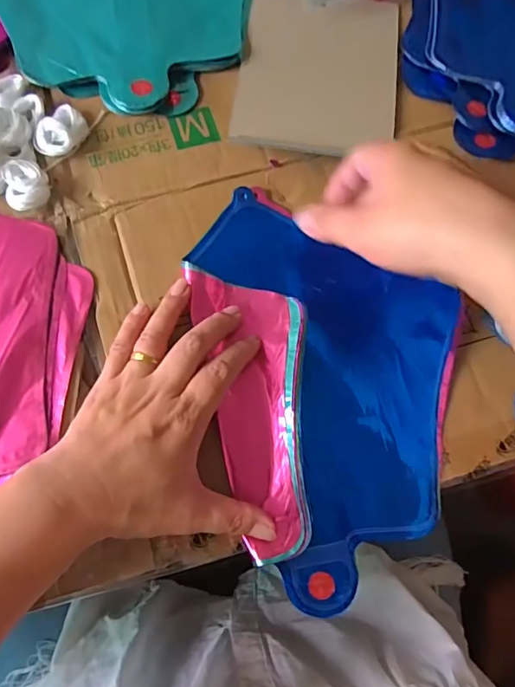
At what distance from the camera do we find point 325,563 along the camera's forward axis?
0.292m

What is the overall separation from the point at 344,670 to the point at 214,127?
40.0 cm

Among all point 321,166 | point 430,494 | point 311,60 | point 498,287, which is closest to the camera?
point 498,287

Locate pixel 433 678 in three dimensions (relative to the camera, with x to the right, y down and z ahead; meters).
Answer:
(0.111, 0.213, 0.301)

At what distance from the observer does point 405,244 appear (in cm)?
25.6

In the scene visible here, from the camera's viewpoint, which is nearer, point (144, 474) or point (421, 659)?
point (144, 474)

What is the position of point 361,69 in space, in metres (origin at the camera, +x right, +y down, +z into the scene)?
(0.080, -0.213, 0.412)

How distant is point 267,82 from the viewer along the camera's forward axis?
0.401m

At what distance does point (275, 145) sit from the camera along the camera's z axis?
37.8cm

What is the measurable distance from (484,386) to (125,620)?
365 mm

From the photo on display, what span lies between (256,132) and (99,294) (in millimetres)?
170

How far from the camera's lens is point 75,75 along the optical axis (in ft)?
1.230

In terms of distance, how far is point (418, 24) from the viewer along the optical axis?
43.3cm

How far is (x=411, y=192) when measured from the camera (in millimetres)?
249

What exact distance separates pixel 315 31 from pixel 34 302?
317 mm

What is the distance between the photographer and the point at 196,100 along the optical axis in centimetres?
38.9

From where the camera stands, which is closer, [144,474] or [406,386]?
[144,474]

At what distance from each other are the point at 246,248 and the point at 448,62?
22.9cm

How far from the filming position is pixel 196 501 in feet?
0.872

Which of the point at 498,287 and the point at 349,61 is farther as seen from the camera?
the point at 349,61

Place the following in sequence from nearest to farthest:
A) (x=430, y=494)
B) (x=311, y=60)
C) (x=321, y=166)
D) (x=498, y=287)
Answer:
1. (x=498, y=287)
2. (x=430, y=494)
3. (x=321, y=166)
4. (x=311, y=60)

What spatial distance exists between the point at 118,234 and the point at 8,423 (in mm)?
148

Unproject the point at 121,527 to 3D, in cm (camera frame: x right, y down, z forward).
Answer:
(-7.1, 9.6, 24.1)
